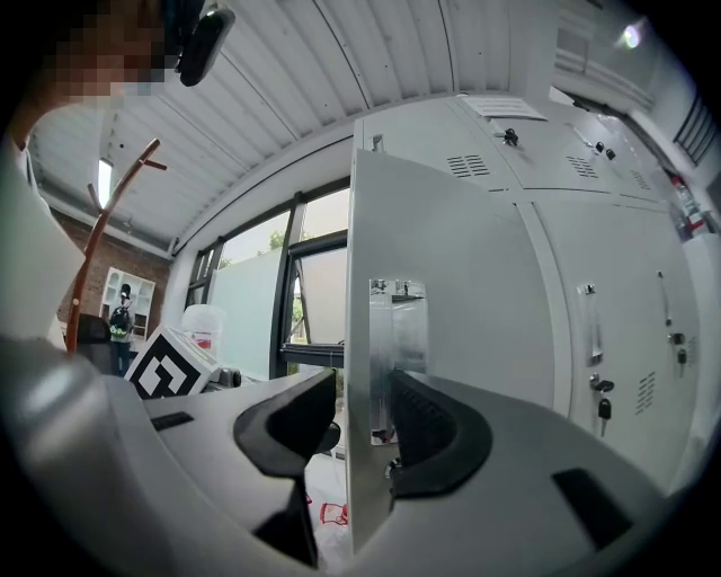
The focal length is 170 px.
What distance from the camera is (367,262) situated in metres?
0.116

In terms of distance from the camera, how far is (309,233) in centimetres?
148.2

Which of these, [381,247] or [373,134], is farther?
[373,134]

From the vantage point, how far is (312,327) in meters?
1.296

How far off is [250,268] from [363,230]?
77.02 inches

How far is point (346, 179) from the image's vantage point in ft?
4.734

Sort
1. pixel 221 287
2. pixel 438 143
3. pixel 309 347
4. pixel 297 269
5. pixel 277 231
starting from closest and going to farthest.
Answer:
1. pixel 438 143
2. pixel 309 347
3. pixel 297 269
4. pixel 277 231
5. pixel 221 287

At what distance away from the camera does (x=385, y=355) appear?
0.343 feet

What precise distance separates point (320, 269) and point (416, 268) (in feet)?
4.250

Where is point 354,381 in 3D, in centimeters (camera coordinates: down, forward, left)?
(5.9, 9.8, 0.5)

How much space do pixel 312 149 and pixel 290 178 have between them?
0.375 m

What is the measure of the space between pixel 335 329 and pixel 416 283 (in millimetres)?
1160

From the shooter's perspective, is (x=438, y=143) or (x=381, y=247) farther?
(x=438, y=143)

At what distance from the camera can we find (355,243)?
117 millimetres

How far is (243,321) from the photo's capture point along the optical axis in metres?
1.475

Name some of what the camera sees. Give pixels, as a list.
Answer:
- door (451, 281)

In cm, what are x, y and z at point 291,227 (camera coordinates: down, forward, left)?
(-54.2, 142.1, 64.8)

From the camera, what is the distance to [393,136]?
338 millimetres
